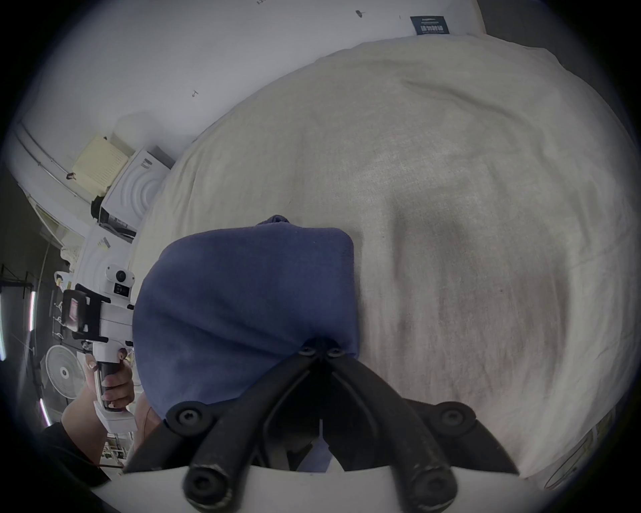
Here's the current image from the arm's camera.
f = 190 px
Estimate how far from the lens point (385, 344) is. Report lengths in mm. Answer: Around 94 mm.
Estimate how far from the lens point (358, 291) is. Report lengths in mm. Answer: Around 111 mm.
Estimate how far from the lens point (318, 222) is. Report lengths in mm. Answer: Around 145 mm.
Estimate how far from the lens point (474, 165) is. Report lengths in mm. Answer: Around 96 mm.
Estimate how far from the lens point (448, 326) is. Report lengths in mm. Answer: Around 81 mm.
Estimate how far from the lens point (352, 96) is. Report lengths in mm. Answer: Around 196 mm.
